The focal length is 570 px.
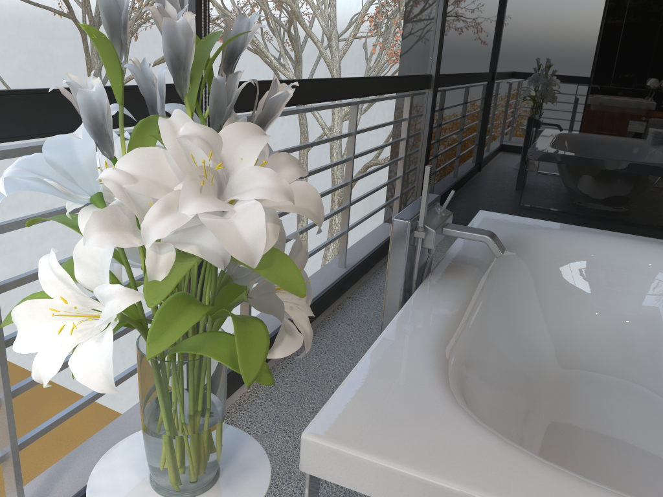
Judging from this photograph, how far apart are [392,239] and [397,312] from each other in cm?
24

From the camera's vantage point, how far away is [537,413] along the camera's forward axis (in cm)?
199

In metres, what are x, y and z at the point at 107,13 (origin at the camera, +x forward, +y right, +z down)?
(0.75, -0.29, -0.30)

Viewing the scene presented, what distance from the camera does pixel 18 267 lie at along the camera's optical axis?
7.38ft

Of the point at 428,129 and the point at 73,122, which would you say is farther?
the point at 428,129

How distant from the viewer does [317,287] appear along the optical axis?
15.2ft

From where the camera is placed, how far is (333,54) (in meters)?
11.5

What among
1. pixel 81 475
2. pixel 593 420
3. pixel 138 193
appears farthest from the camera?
pixel 81 475

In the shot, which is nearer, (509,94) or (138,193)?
(138,193)

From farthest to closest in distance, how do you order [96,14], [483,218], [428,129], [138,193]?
[96,14] → [428,129] → [483,218] → [138,193]

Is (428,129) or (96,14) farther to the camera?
(96,14)

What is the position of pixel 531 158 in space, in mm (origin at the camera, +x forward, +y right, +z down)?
(3745, 1307, -547)

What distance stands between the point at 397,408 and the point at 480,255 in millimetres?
1094

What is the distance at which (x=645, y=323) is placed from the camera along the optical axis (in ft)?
7.78

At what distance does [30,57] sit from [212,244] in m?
2.07

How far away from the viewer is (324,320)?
8.76ft

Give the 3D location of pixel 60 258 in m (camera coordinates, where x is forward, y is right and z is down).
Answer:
(2.31, -1.09, 0.06)

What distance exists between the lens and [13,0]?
2.27m

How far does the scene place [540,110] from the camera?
364 centimetres

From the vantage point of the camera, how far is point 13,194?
222 cm

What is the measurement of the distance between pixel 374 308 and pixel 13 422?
2532mm

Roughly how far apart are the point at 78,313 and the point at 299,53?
16454 millimetres

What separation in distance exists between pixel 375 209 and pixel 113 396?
3612 millimetres
